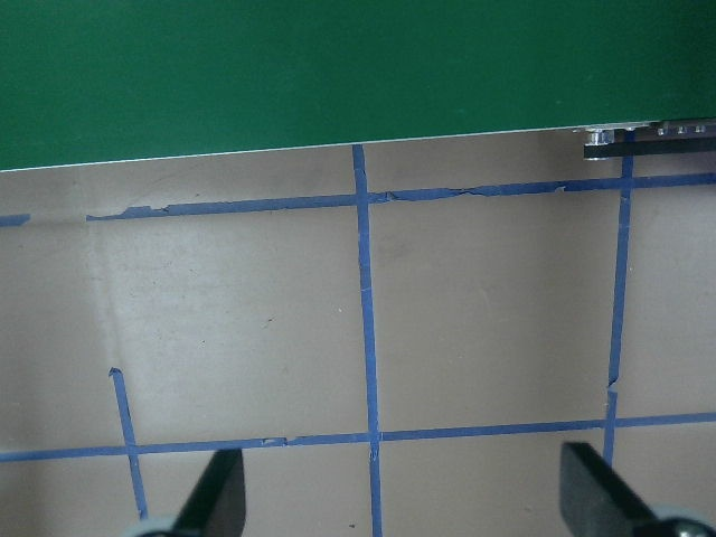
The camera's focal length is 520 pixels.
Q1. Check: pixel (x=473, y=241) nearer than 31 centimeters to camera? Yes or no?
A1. No.

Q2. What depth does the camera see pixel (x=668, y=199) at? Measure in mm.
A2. ~469 millimeters.

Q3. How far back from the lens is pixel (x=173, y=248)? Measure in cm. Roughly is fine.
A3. ~48 centimeters.

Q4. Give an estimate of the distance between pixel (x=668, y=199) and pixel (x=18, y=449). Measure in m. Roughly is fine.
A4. ~0.67 meters.

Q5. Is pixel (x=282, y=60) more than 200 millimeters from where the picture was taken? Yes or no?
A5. Yes.

